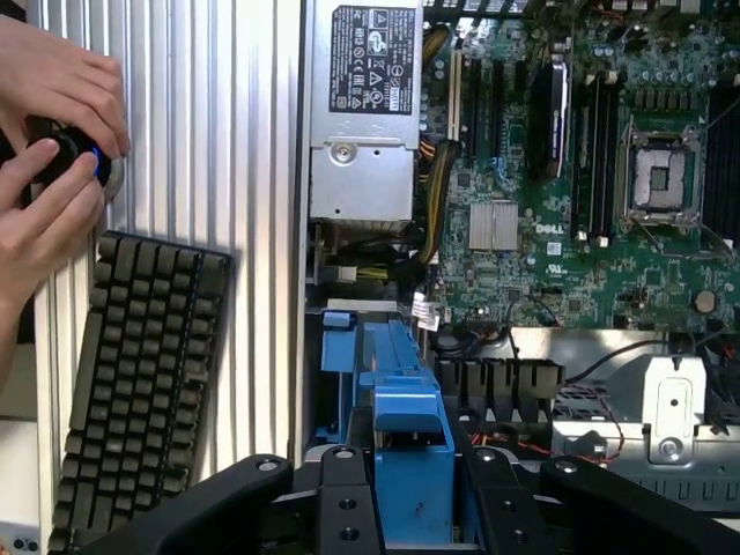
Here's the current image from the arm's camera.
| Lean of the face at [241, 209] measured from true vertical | 90° |
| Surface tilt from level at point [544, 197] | 1° |
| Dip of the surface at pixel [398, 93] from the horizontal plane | 0° |
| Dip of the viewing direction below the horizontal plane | 88° |
